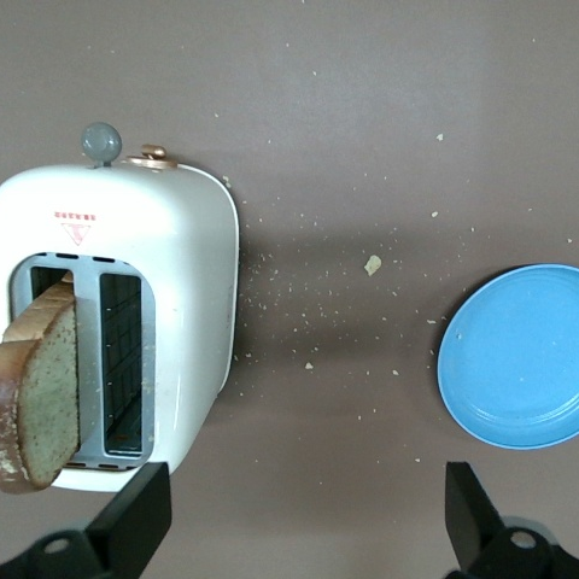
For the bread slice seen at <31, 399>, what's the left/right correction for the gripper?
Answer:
15.6 cm left
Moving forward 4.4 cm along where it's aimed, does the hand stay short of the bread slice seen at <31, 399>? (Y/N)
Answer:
Y
